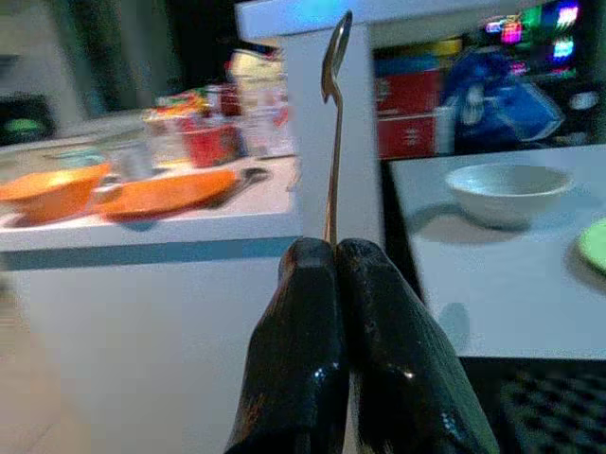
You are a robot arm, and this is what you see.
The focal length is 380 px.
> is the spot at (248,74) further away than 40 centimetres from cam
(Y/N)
Y
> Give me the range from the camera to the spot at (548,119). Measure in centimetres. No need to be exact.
It's about 97 centimetres away.
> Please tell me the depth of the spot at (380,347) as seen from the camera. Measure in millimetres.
Roughly 60 millimetres.
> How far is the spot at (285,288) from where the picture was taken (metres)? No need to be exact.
Its depth is about 0.07 metres.
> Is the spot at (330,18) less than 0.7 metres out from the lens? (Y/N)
Y
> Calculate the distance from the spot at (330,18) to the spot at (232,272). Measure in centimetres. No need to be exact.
I get 36 centimetres.
